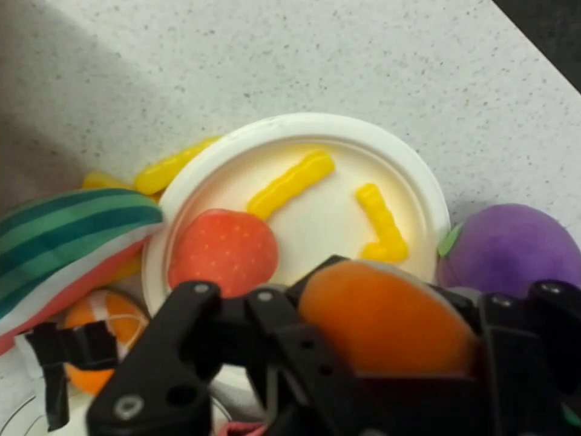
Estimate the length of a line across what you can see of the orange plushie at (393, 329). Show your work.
Actual span ≈ 4.5 cm
Opposite edges: (303, 296), (473, 358)
Span in the image = √((473 - 303)² + (358 - 296)²) = 181 px
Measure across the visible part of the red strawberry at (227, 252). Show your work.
Actual span ≈ 5.3 cm
Opposite edges: (174, 244), (278, 261)
Span in the image = √((278 - 174)² + (261 - 244)²) = 105 px
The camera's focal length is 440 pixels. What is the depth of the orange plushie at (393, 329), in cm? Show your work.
Depth = focal length × actual span / span in the image = 440 × 4.5 / 181 = 10.9 cm
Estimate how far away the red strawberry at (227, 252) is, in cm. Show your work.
Depth = focal length × actual span / span in the image = 440 × 5.3 / 105 = 22.2 cm
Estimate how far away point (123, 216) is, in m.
0.20
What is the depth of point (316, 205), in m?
0.25
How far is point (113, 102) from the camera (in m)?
0.22
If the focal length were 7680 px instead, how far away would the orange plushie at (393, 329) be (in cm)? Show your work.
Depth = focal length × actual span / span in the image = 7680 × 4.5 / 181 = 190.9 cm
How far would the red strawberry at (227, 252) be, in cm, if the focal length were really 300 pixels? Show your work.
Depth = focal length × actual span / span in the image = 300 × 5.3 / 105 = 15.1 cm
